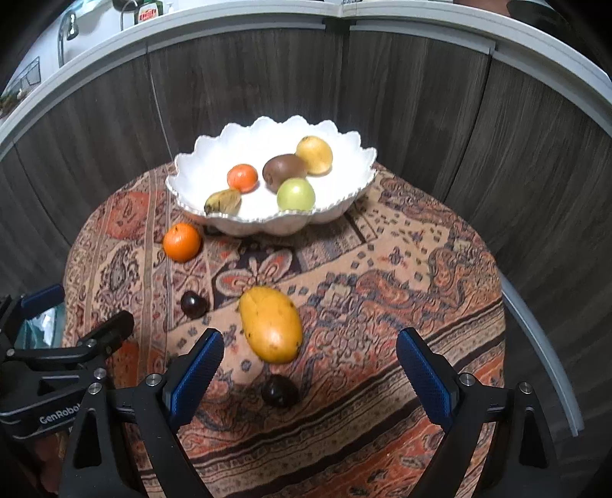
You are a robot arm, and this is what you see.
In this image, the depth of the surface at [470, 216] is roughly 13 in.
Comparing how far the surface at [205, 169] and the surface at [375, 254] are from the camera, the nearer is the surface at [375, 254].
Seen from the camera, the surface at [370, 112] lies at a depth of 17 in.
